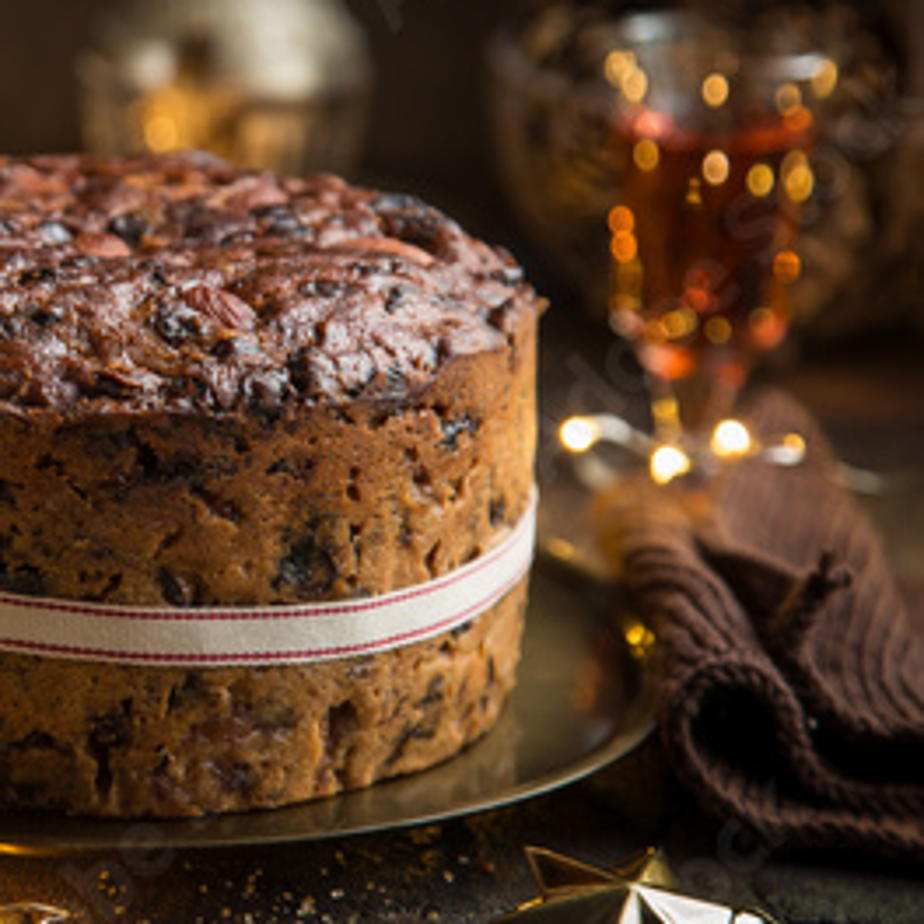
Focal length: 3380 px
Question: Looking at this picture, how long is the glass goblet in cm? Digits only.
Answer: 12.3

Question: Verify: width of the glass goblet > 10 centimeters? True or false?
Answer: false

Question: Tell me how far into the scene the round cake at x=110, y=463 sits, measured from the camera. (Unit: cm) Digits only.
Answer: 76.1

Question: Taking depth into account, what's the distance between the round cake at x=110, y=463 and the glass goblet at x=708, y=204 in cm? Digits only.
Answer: 29.0

